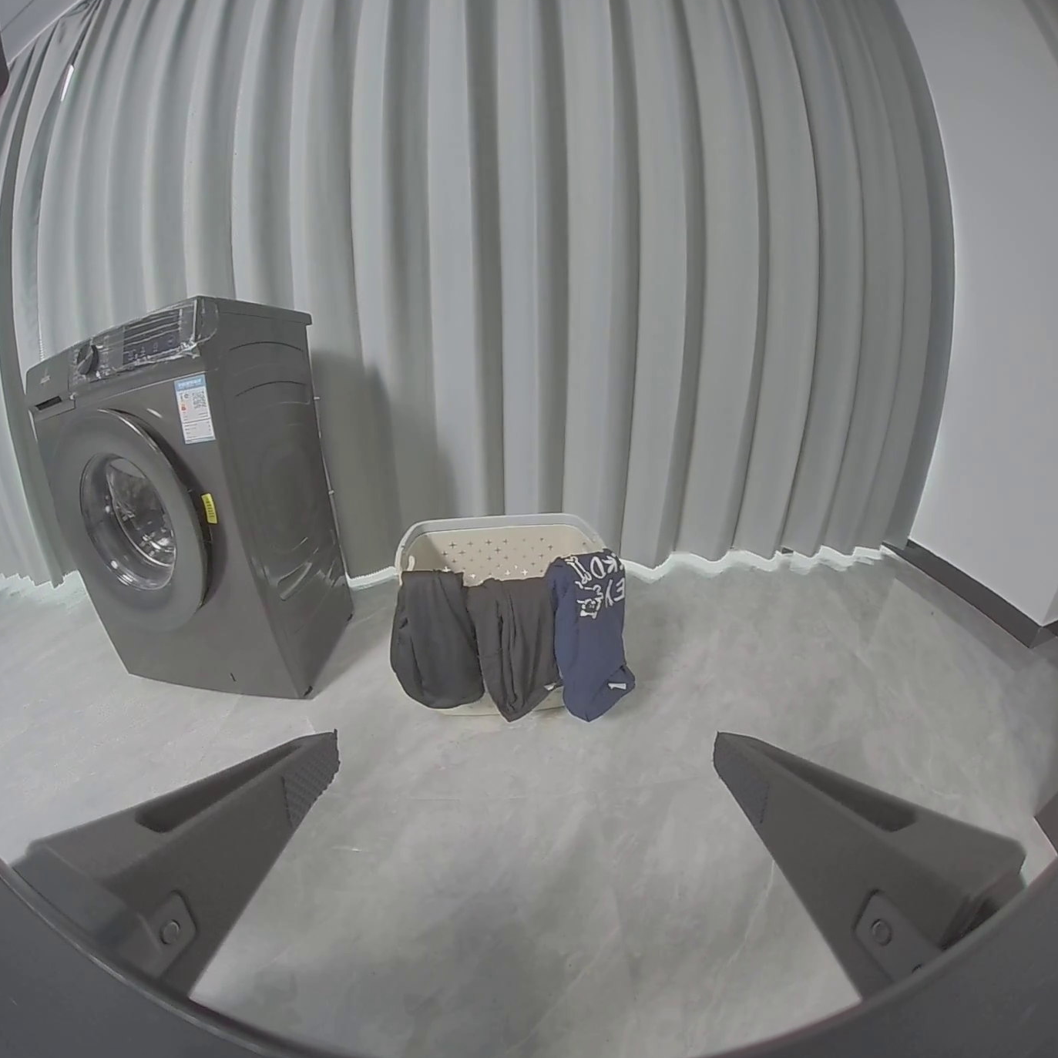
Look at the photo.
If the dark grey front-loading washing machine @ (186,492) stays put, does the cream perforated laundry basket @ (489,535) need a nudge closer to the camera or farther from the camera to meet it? Closer.
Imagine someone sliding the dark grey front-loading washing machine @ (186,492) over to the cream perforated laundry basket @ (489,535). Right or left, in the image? Right.
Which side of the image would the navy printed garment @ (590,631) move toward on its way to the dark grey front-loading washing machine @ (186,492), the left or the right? Left.
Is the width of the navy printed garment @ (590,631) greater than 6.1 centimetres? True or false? True.
